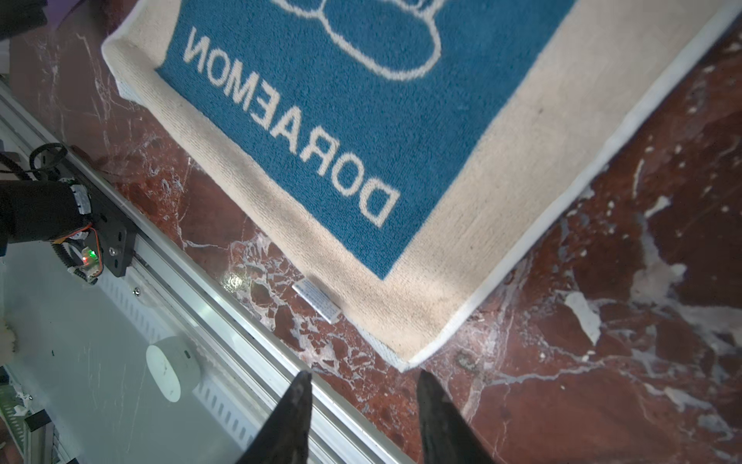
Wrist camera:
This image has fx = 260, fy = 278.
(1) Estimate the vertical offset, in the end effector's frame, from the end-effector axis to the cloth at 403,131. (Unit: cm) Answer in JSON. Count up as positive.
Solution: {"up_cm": 7}
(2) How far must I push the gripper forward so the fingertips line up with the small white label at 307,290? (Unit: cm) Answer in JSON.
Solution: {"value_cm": 10}
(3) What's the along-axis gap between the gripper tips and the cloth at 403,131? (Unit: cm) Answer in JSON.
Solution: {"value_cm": 10}
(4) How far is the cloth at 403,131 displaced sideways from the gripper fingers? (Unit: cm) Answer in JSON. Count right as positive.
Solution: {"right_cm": 3}
